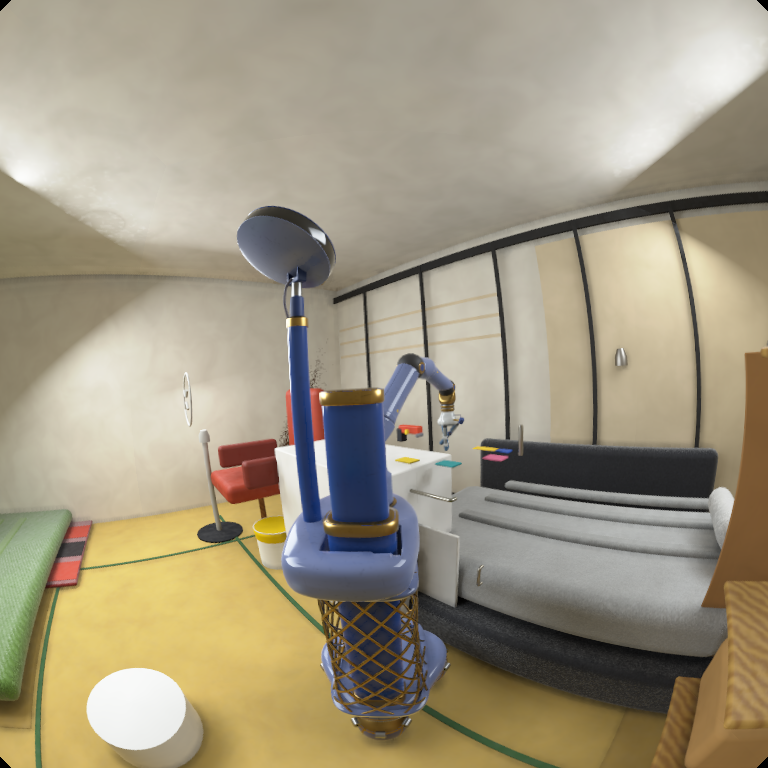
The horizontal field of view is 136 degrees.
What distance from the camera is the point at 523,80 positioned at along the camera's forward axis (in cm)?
85.1

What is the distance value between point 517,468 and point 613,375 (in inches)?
40.83

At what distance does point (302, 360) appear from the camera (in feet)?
2.61

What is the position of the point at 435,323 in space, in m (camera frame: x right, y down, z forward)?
(0.510, -0.599, 3.130)

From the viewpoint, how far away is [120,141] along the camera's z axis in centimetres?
87.7

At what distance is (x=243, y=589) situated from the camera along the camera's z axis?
1646 mm

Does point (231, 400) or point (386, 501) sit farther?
point (231, 400)

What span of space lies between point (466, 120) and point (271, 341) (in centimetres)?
316.0

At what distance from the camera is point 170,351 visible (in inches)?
112.77

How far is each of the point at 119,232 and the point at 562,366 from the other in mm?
3576

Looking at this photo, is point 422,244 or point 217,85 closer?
point 217,85

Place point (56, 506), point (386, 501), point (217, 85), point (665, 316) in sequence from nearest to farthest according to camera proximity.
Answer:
1. point (386, 501)
2. point (217, 85)
3. point (665, 316)
4. point (56, 506)

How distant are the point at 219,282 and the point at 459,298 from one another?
2.63 m

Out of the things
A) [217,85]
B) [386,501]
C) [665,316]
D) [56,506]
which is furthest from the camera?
[56,506]

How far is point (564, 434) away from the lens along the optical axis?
218.5cm

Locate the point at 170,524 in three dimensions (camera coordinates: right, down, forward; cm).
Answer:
(-209.1, 137.6, 246.8)

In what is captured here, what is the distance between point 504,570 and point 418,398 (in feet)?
7.57

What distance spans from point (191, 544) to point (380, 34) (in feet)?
11.20

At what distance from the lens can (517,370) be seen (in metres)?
2.52

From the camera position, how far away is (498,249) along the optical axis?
8.349 feet

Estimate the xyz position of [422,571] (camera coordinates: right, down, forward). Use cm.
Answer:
(18.6, 90.5, 137.0)

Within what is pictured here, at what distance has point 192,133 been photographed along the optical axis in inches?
40.78
